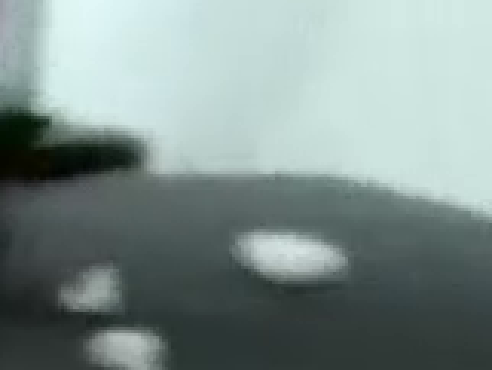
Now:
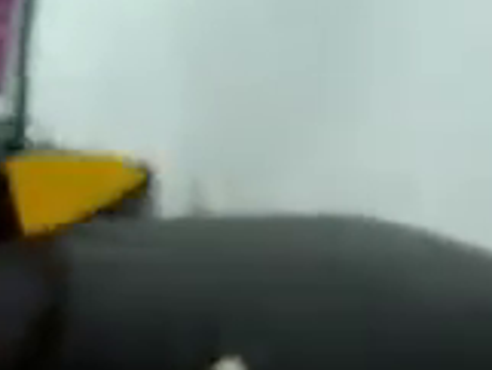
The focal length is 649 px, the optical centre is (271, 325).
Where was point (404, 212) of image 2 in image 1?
[370, 170]
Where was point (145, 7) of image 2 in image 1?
out of view
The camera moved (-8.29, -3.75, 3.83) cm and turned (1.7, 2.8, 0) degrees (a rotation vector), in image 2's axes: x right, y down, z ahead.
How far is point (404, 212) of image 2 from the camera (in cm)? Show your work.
Match in image 1: (370, 170)
Lens distortion: small
Without the rotation = (370, 170) rotated by (-1.7, -2.8, 0) degrees = (337, 191)
Shift in x = 337 − 404 = -67 px
Pixels from centre = 337 − 271 = 66 px
Depth = (focal length × move right − pixels from centre × move ahead) ÷ shift = (649 × (-8.29) − 66 × 3.83) ÷ (-67) = (-5380.21 − 252.78) ÷ (-67) = -5632.99 ÷ (-67) = 84.1 cm
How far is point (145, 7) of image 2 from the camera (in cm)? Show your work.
Match in image 1: out of view, so can't triangulate
Estimated depth ≈ 135.6 cm
